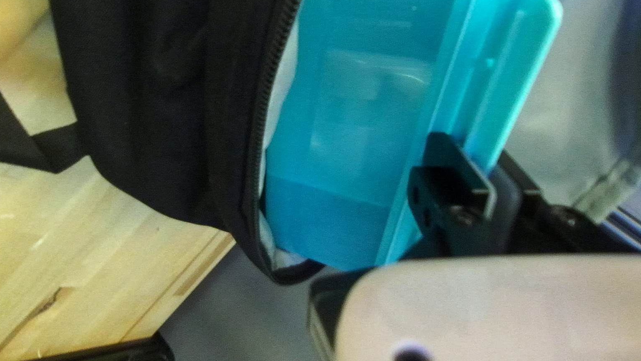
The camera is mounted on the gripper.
Q1. The point at [104, 307] is further than the point at [117, 11] by how much?
Options: 81.3 centimetres | 25.8 centimetres | 37.8 centimetres | 55.4 centimetres
A1. 25.8 centimetres

Q2. Please tell me the depth of the point at [263, 304] as seen from the camera.
Options: 71.3 centimetres | 112.6 centimetres | 45.2 centimetres
A2. 71.3 centimetres

Q3. I'm wondering how far the point at [104, 307] is from the point at [615, 355].
Options: 46.4 centimetres | 93.2 centimetres
A3. 46.4 centimetres

Q4. Depth order question: does the point at [615, 355] come after the point at [130, 316] going away from the camera?
Options: Yes | No
A4. No

Q5. 40 centimetres — is the point at [97, 118] closer than that to the camera?
Options: No | Yes
A5. Yes

Q6. depth of the point at [436, 166]
Options: 72.4 centimetres | 155.4 centimetres | 33.7 centimetres | 15.7 centimetres
A6. 15.7 centimetres

